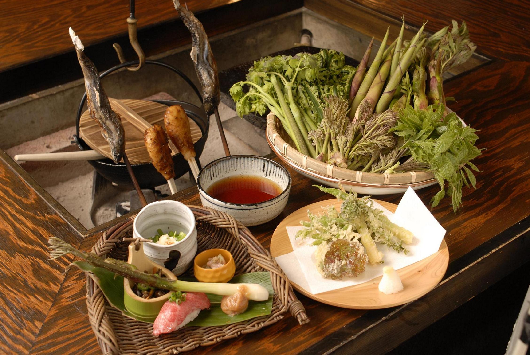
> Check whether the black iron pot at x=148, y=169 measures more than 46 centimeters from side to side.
nope
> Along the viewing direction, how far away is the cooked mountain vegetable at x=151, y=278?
76.9 centimeters
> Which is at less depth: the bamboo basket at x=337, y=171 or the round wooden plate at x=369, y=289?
the round wooden plate
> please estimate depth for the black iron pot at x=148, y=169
114.3 centimeters
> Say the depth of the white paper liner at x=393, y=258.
87.0 centimeters
